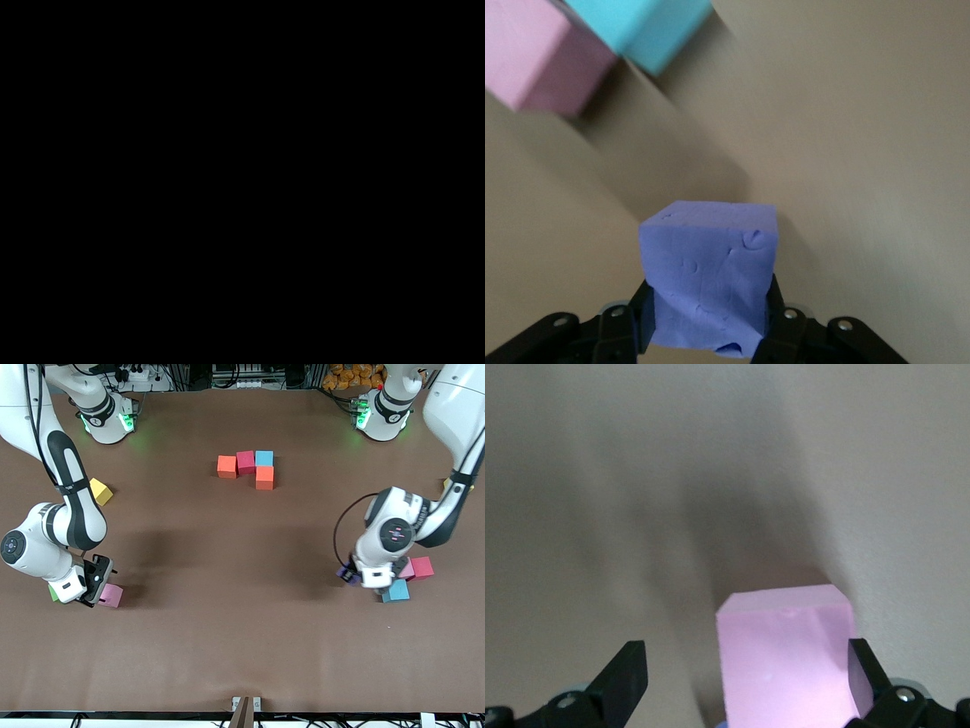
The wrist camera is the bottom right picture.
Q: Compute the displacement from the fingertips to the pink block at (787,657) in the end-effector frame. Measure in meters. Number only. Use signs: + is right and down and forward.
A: +0.018, +0.000, -0.011
